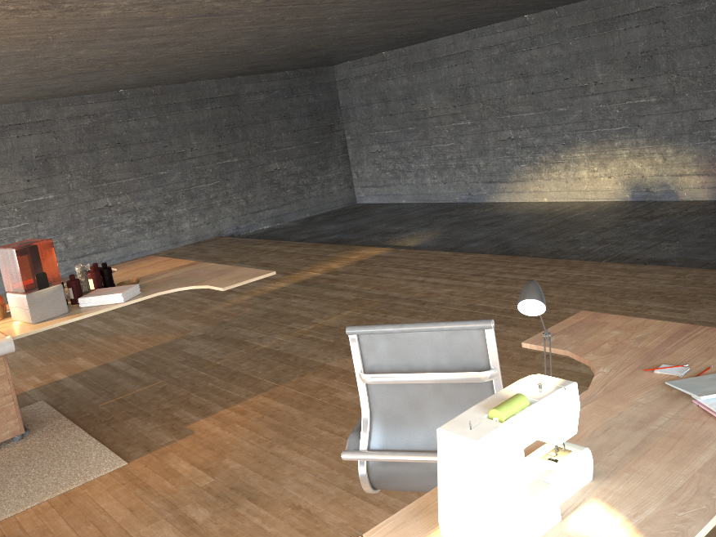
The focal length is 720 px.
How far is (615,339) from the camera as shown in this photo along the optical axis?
245 cm

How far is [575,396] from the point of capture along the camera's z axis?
1.55 meters

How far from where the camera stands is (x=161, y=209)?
11188mm

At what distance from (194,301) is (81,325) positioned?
112 cm

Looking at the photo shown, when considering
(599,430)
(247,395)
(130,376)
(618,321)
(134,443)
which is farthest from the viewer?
(130,376)

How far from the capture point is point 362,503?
10.4 feet

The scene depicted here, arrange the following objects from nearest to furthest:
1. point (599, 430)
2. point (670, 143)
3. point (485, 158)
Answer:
point (599, 430) → point (670, 143) → point (485, 158)

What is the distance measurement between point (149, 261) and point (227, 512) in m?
2.95

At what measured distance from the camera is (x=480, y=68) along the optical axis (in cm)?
1043

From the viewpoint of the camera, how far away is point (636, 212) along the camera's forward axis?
8391mm

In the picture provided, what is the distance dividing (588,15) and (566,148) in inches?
69.6

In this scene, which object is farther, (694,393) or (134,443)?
(134,443)

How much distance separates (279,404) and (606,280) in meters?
2.84

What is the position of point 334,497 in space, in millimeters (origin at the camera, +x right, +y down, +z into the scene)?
(-101, 993, 3250)

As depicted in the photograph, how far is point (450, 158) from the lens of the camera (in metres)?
11.4

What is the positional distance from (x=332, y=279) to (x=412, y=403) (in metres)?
5.21

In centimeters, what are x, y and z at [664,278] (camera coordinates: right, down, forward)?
(233, 7, 549)

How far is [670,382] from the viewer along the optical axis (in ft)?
6.69

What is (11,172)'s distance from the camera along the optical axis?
981 cm

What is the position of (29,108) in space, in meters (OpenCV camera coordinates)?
(-4.56, -2.22, 9.87)

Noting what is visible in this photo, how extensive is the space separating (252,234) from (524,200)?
14.5 feet

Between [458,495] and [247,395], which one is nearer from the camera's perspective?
[458,495]

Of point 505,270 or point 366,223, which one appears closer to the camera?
point 505,270
